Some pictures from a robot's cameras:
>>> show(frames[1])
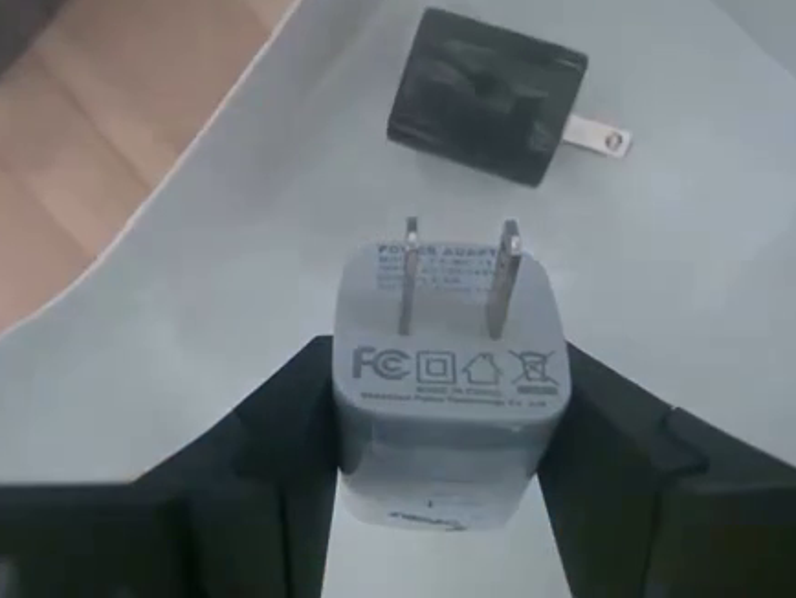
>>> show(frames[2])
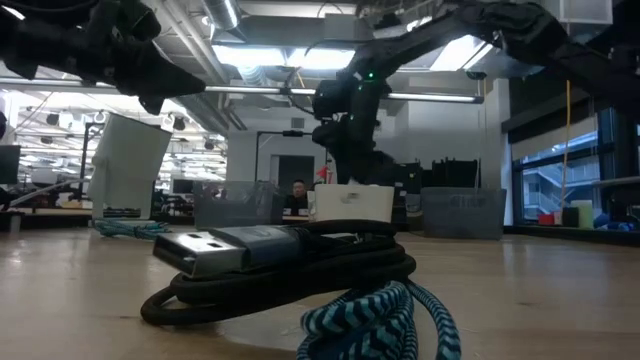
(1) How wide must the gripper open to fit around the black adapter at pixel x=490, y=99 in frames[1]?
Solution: approximately 0.041 meters
